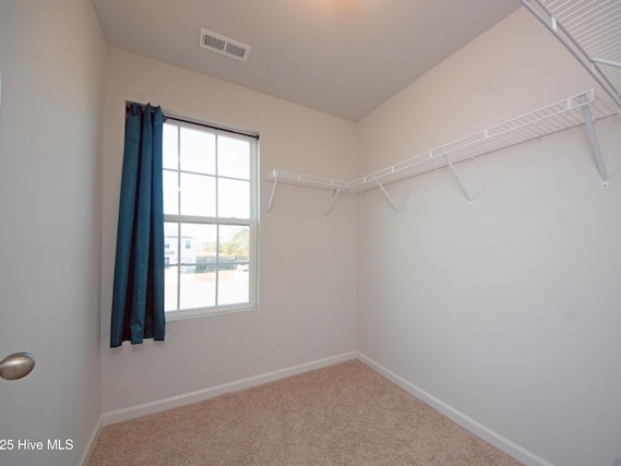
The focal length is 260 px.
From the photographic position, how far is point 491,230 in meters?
1.63

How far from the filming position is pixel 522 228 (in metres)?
1.48

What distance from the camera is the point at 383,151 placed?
2552 mm

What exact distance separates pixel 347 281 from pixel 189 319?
60.8 inches

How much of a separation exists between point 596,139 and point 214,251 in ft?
8.17

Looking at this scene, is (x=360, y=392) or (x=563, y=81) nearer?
(x=563, y=81)

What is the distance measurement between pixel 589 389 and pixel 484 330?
52 cm

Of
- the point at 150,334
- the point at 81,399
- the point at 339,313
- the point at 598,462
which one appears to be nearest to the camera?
the point at 598,462

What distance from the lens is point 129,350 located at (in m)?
1.96

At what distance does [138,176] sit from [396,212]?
207 centimetres

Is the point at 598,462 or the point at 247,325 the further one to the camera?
the point at 247,325

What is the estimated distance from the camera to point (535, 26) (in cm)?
141

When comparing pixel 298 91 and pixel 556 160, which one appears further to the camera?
pixel 298 91

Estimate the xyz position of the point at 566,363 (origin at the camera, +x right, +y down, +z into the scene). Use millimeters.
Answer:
(1326, 676, 1292)

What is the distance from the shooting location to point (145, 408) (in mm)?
1977

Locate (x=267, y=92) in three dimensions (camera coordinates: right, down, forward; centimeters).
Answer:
(-38, -129, 244)

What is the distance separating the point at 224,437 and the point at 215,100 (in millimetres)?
2507

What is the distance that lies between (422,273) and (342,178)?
1322 millimetres

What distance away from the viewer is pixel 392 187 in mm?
2419

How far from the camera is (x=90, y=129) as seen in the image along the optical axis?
165 centimetres

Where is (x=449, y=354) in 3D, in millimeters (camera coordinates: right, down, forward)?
(1018, 885, 1874)

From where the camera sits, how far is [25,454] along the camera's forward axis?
98 cm

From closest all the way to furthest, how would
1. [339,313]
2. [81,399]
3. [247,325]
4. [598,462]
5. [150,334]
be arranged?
[598,462] → [81,399] → [150,334] → [247,325] → [339,313]
